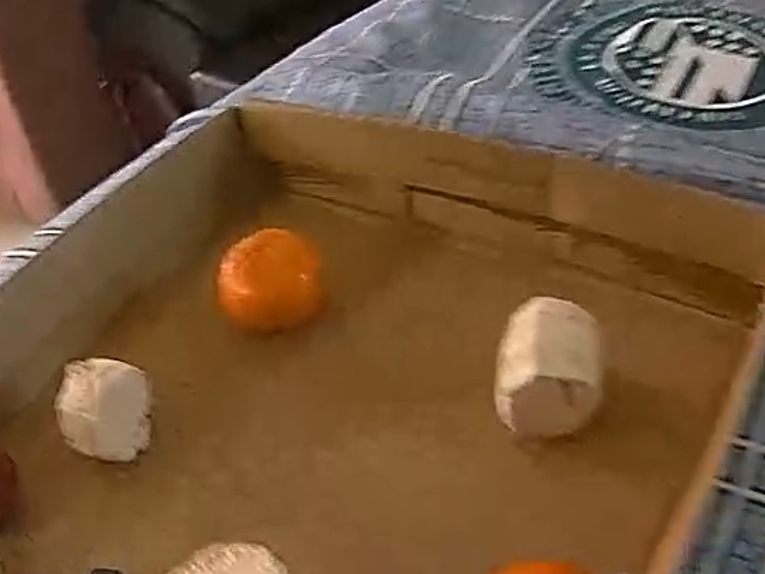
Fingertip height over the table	6.5 centimetres
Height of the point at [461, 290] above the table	0.0 centimetres
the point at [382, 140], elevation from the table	2.5 centimetres
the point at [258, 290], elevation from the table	1.7 centimetres
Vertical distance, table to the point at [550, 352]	2.4 centimetres
